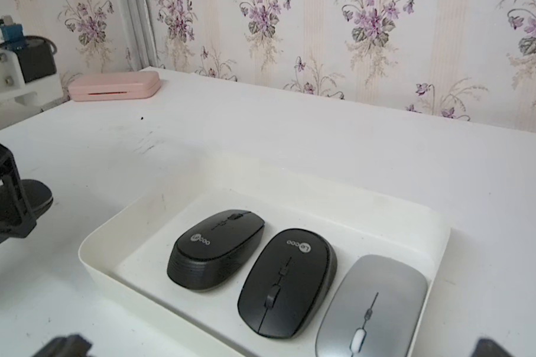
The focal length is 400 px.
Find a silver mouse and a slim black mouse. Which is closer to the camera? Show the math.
Silver mouse: at (368, 325), depth ~ 27.1 cm
Slim black mouse: at (289, 281), depth ~ 30.7 cm
Depths: 27.1 < 30.7
Answer: silver mouse
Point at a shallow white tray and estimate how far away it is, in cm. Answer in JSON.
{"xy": [368, 221], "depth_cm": 37.6}
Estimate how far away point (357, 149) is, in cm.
51.3
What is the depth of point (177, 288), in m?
0.341
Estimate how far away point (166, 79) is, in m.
0.826
